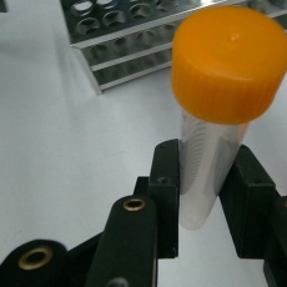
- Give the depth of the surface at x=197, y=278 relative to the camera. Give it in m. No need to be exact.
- I'd estimate 0.21 metres.
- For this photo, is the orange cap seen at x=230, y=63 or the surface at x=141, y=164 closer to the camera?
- Looks like the orange cap seen at x=230, y=63.
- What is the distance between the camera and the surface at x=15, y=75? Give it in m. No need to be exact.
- Its depth is about 0.32 metres.
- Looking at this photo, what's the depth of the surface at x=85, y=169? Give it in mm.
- I'd estimate 260 millimetres.
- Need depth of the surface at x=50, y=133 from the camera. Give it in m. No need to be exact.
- Depth: 0.28 metres.
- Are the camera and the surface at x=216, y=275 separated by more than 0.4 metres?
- No.
